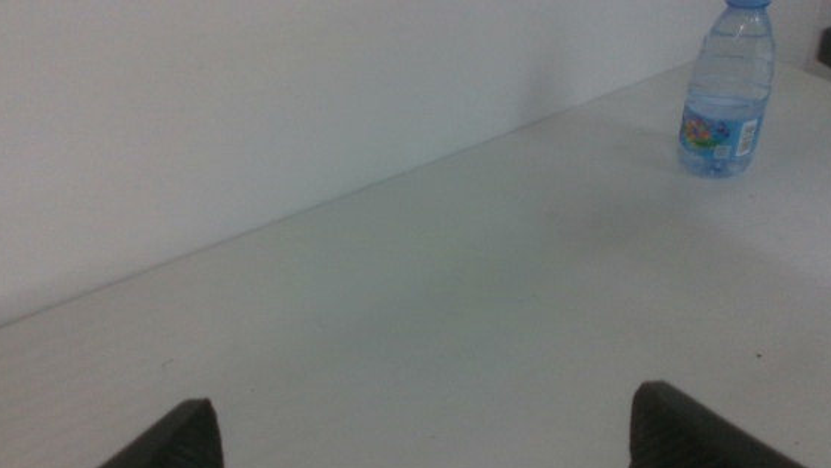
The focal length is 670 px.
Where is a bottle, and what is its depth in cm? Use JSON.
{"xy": [732, 75], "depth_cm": 53.8}
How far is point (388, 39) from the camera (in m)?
0.572
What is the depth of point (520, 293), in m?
0.514
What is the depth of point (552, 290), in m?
0.513
